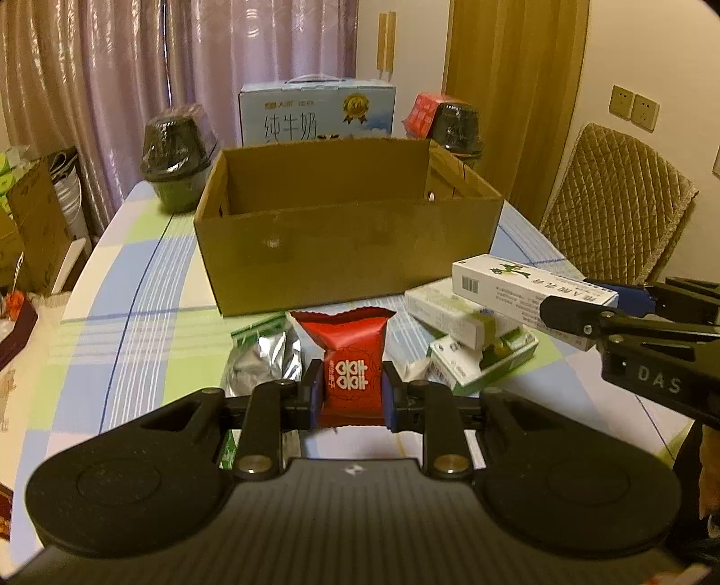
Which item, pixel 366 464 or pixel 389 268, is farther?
pixel 389 268

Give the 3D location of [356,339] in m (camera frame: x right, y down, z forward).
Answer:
(0.001, 0.020, 0.135)

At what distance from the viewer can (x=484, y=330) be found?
0.927ft

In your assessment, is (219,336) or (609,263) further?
(609,263)

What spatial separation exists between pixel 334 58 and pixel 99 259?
1254 millimetres

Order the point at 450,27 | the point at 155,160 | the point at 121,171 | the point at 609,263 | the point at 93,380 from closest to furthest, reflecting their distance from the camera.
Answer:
the point at 93,380
the point at 155,160
the point at 450,27
the point at 609,263
the point at 121,171

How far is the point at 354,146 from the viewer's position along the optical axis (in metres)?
0.467

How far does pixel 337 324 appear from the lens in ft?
0.469

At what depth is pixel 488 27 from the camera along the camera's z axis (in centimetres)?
58.9

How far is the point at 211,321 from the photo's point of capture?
1.161 feet

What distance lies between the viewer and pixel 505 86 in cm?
70.7

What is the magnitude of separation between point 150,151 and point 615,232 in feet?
3.471

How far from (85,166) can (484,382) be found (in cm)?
169.6

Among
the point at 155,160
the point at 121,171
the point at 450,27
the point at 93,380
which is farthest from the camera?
the point at 121,171

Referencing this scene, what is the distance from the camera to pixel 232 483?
5.5 cm

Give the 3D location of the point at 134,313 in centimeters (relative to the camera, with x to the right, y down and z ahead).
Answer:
(-27.1, 3.1, 35.1)

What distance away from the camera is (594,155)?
2.347 feet

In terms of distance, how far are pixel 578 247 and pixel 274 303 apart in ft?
2.975

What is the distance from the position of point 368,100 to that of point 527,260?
36.9 cm

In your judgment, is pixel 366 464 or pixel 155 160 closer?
pixel 366 464

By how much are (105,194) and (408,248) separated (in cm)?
157.7

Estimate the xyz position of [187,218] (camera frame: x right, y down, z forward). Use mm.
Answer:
(-285, -118, 517)

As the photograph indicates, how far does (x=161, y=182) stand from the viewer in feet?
1.508
